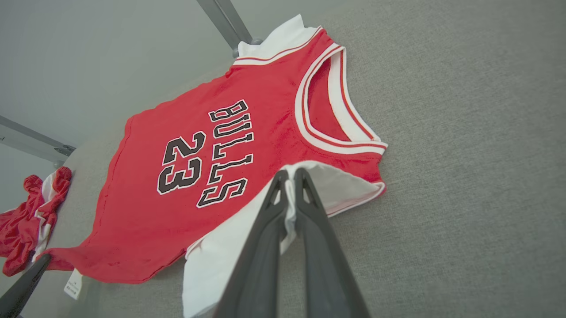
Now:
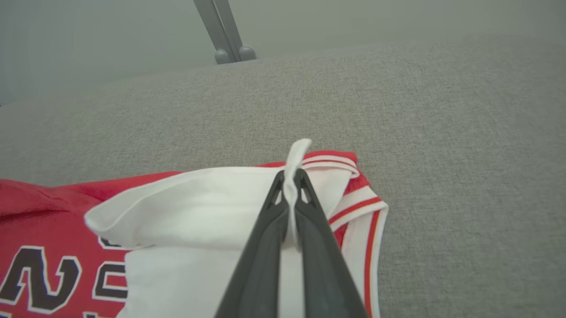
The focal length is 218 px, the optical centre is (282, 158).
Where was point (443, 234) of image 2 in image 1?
[414, 93]
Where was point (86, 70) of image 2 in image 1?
[138, 99]
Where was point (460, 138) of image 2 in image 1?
[421, 38]
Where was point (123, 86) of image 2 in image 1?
[184, 89]
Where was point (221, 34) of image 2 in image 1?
[234, 35]
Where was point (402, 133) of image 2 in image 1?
[381, 48]
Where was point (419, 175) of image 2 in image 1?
[395, 68]
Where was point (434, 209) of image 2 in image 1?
[407, 82]
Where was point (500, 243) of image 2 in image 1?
[452, 87]
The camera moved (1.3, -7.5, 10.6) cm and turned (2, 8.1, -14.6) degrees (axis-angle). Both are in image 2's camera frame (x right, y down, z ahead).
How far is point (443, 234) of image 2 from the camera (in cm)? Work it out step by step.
In image 1: (414, 93)
Lens distortion: small
Corrected for the turn = (414, 93) rotated by (-2, -8.1, 14.6) degrees = (384, 134)
Disparity in y = 134 − 234 = -100 px
Pixels from centre = 134 − 158 = -24 px
Depth = (focal length × move down − pixels from centre × move ahead) ÷ disparity = (218 × (-7.5) − (-24) × 10.6) ÷ (-100) = (-1635 − (-254.4)) ÷ (-100) = -1380.6 ÷ (-100) = 13.8 cm
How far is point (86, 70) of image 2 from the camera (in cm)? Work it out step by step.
In image 1: (138, 99)
Lens distortion: too large to triangulate
Estimated depth ≈ 63.0 cm
